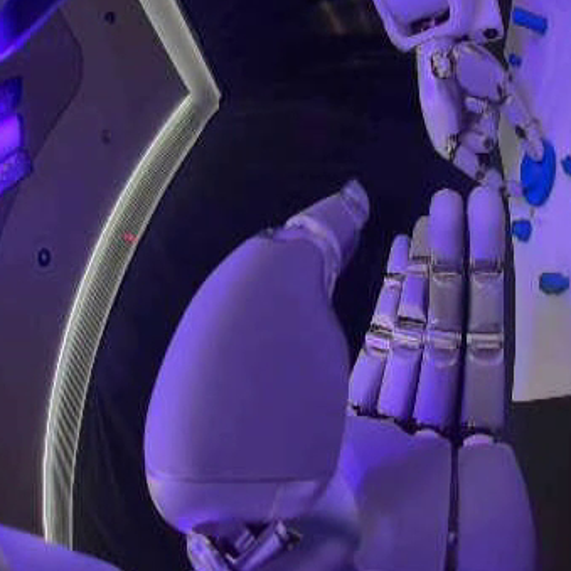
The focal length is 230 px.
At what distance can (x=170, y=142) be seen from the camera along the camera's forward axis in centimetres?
141.0

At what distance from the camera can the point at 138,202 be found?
1.311m

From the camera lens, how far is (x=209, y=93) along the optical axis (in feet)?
5.034

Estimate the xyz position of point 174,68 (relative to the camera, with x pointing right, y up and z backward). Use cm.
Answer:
(-91.5, 128.8, -135.9)

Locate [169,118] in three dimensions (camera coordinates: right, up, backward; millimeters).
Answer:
(-887, 944, -1410)

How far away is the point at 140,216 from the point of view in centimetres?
132.0

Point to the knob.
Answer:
(538, 177)

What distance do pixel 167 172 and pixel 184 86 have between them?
59.7 centimetres

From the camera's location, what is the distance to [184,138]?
145.9 centimetres

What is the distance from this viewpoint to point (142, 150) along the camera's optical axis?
1314mm

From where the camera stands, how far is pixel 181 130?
1442 mm

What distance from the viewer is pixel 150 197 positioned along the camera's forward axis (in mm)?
1356

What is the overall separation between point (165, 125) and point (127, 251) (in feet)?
2.468
